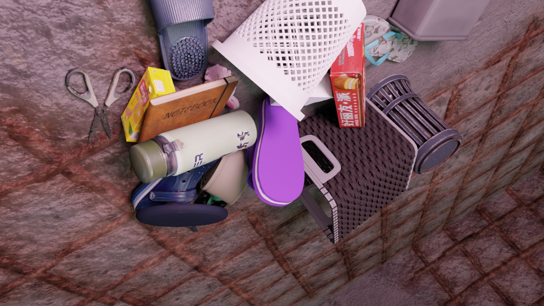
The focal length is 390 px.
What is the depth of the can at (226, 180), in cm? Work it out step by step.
Edges: (230, 153), (230, 205)
Physical size across the line of sight ≈ 11.2 cm
Size in the image = 205 - 153 = 52 px
Depth = focal length · physical size / size in the image = 390 · 11.2 / 52 = 84.0 cm
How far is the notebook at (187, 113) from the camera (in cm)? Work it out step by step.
Edges: (138, 143), (237, 79)
Physical size across the line of sight ≈ 21.7 cm
Size in the image = √((237 - 138)² + (143 - 79)²) = 118 px
Depth = focal length · physical size / size in the image = 390 · 21.7 / 118 = 71.7 cm
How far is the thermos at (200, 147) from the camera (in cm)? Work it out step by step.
Edges: (131, 167), (254, 122)
Physical size across the line of sight ≈ 23.1 cm
Size in the image = √((254 - 131)² + (167 - 122)²) = 131 px
Depth = focal length · physical size / size in the image = 390 · 23.1 / 131 = 68.8 cm
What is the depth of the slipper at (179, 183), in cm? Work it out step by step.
Edges: (133, 191), (213, 165)
Physical size across the line of sight ≈ 17.6 cm
Size in the image = √((213 - 133)² + (191 - 165)²) = 84 px
Depth = focal length · physical size / size in the image = 390 · 17.6 / 84 = 81.7 cm
